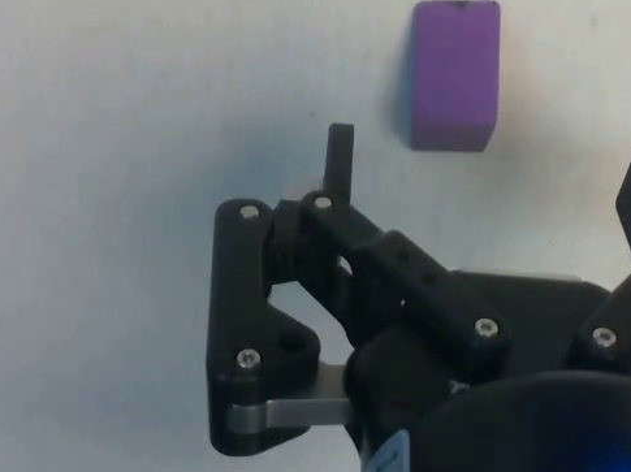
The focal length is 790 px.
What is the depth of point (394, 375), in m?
0.139
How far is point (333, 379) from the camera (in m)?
0.151
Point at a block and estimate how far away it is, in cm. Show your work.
Position in the image: (454, 72)
Endpoints: (450, 151), (454, 0)
Apparent span = sqrt((454 - 450)^2 + (151 - 0)^2) = 151 px
True span ≈ 5.6 cm
Distance = focal length * true span / apparent span = 790 * 5.6 / 151 = 29.3 cm
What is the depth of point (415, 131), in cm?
28.2
